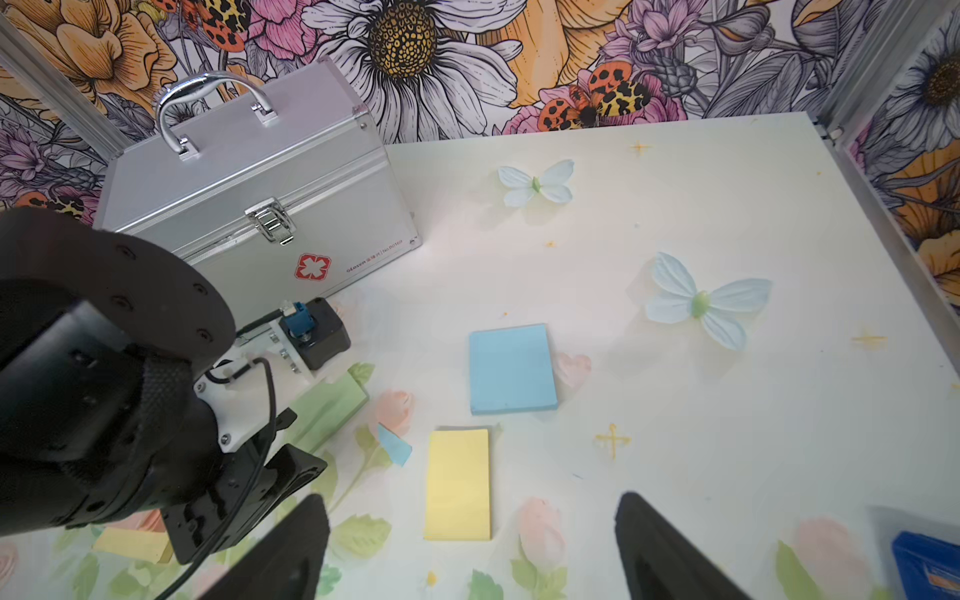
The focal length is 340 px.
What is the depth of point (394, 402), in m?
0.334
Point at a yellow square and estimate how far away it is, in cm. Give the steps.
Position in the image: (458, 471)
Opposite edges: (427, 484), (489, 484)
Span in the image = 489 - 427 = 62 px
Real span: about 5.3 cm
Depth = focal length * real span / span in the image = 340 * 5.3 / 62 = 29.1 cm
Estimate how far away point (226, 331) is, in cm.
15.7
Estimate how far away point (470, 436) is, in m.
0.296
